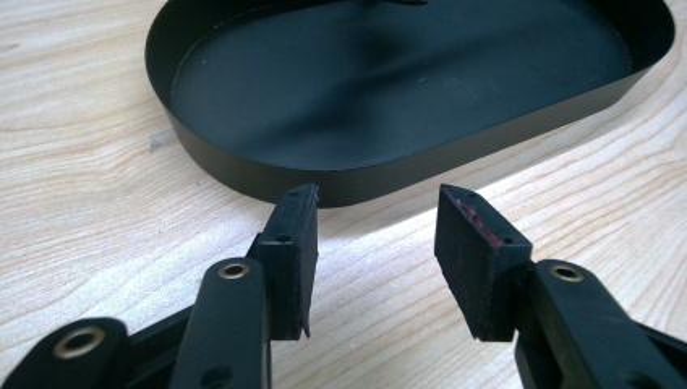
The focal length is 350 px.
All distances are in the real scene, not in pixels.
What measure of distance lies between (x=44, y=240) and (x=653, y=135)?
0.301m

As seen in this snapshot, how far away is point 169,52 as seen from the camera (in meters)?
0.176

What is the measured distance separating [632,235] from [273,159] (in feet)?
0.556

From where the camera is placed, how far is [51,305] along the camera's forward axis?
0.411ft

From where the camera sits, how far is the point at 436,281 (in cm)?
14.2

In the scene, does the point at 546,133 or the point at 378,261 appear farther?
the point at 546,133

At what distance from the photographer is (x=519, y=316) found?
7.1 centimetres

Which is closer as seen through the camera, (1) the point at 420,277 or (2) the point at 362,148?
(1) the point at 420,277

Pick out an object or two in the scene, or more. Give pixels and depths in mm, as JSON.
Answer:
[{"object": "tray wall", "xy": [389, 183], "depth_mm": 150}]

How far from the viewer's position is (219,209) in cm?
15.0

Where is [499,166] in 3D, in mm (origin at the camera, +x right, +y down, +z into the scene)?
(79, -14, 174)

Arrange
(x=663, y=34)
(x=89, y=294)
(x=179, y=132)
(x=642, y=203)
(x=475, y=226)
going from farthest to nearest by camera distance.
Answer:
(x=663, y=34) > (x=642, y=203) > (x=179, y=132) > (x=89, y=294) > (x=475, y=226)

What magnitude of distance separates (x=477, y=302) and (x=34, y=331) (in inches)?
5.71

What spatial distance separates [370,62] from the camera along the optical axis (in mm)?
202

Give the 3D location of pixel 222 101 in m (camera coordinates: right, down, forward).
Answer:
(-0.061, -0.047, 0.179)

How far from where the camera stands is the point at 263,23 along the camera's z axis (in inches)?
8.35

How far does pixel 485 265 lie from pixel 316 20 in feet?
0.640

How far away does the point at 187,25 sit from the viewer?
18.6 centimetres
